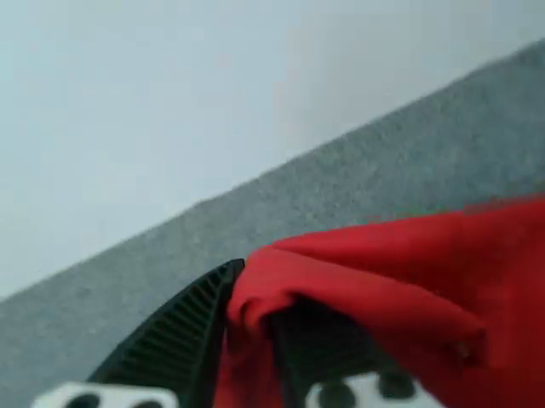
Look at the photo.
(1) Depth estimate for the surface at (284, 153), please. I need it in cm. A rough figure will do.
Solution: 53 cm
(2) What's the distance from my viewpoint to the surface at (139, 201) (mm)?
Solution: 539 mm
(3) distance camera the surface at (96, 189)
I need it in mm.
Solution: 514 mm
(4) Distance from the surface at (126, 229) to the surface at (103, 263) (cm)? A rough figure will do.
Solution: 6 cm
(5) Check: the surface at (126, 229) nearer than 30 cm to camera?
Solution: no
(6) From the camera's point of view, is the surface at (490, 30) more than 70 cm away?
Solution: no
